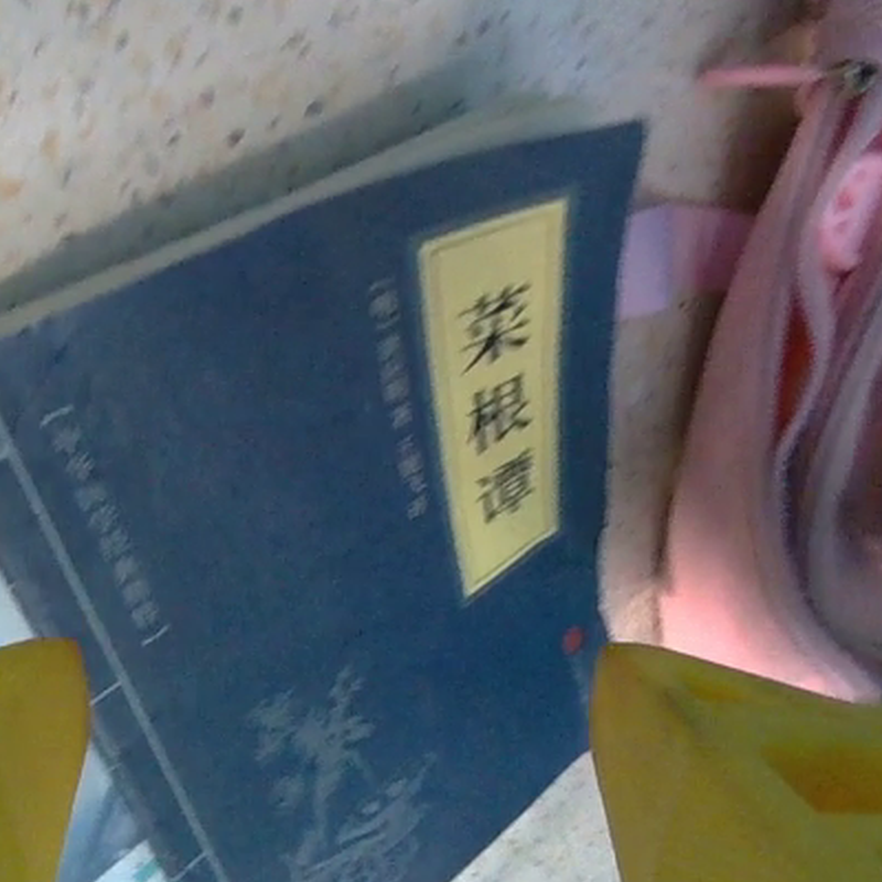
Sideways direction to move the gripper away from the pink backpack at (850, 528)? left
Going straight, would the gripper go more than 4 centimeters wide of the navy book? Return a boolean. false
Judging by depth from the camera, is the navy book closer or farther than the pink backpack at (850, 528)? closer
